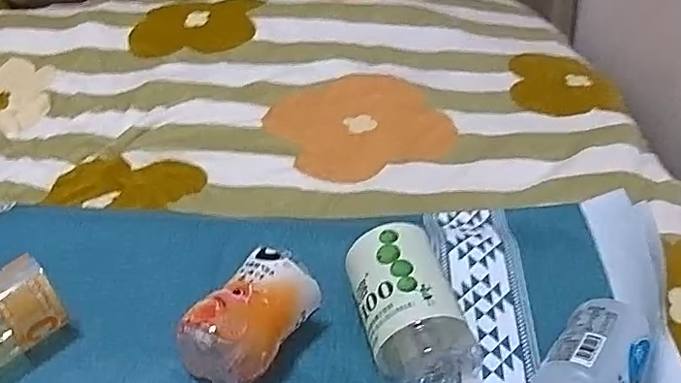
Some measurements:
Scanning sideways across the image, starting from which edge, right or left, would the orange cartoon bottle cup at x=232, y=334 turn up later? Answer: Right.
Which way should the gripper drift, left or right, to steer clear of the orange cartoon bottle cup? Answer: Right.
